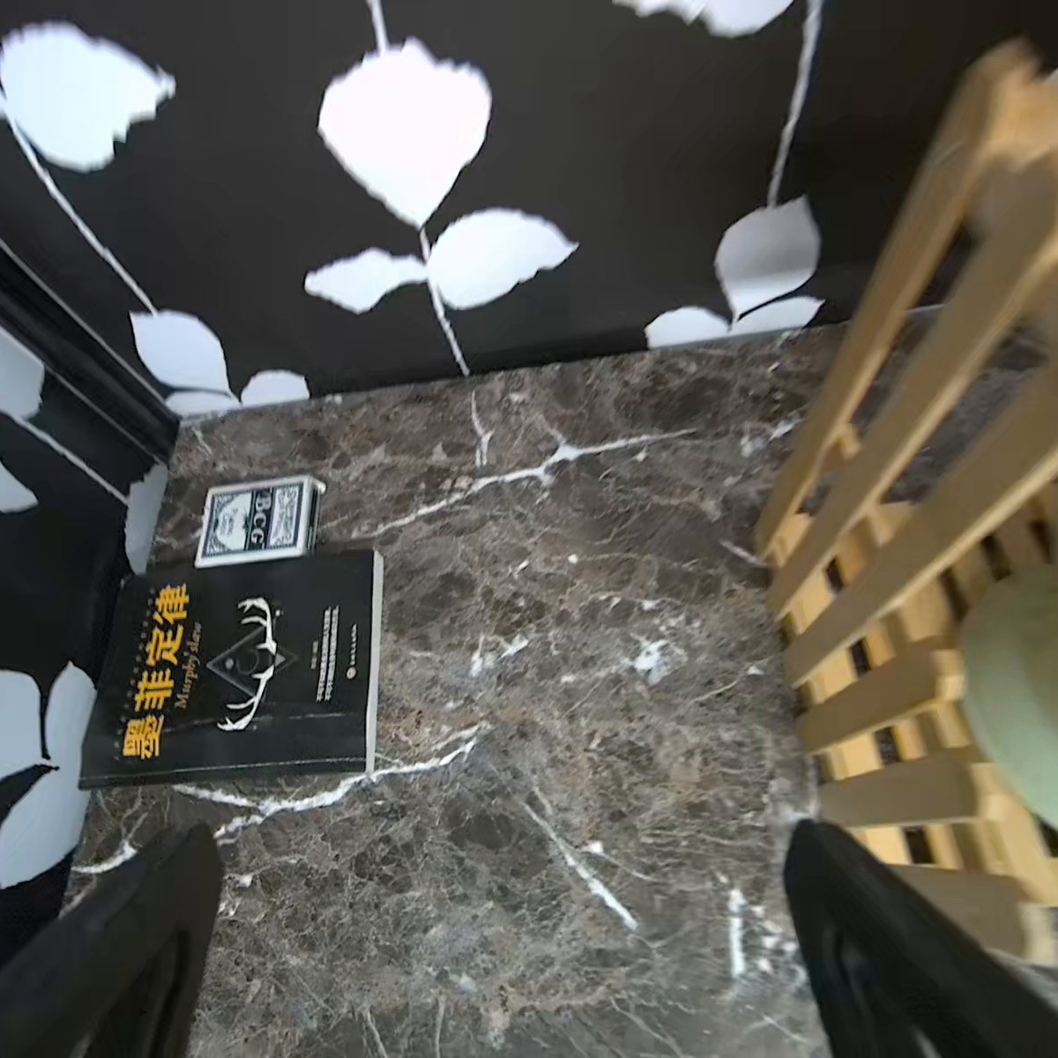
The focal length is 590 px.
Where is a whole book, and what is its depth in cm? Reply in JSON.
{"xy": [240, 674], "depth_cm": 42.1}
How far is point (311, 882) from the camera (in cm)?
36.9
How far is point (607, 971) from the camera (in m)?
0.324
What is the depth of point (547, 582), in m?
0.429
